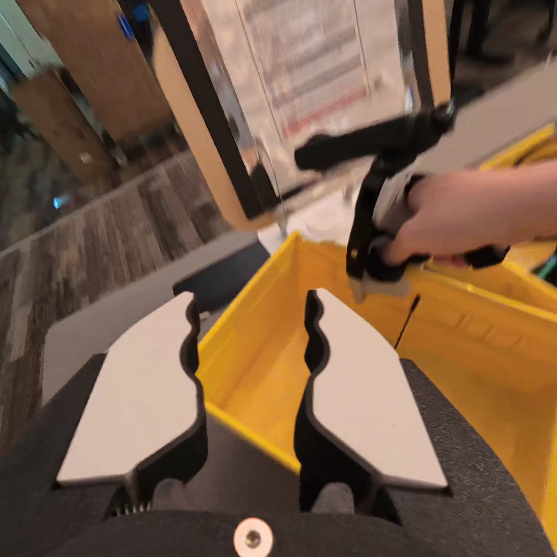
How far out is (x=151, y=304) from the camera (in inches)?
23.00

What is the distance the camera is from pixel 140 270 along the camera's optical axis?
6.149 ft

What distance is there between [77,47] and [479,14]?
2609mm

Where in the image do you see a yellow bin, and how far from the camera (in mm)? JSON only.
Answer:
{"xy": [289, 347], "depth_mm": 405}

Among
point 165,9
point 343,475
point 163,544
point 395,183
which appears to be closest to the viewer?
point 163,544

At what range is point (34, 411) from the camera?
1.37 meters

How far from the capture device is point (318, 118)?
0.42 metres

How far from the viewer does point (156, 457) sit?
0.194 feet

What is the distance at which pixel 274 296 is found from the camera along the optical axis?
382 millimetres

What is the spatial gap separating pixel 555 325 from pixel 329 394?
28.4 cm

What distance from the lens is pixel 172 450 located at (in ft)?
0.20

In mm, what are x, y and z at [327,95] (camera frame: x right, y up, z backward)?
(55, 216, -420)

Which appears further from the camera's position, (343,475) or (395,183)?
(395,183)

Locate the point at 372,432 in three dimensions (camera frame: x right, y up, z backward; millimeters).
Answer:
(20, -34, -69)

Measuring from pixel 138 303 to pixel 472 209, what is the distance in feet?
1.80

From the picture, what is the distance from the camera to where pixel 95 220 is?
2428mm

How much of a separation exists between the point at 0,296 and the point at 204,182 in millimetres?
1628
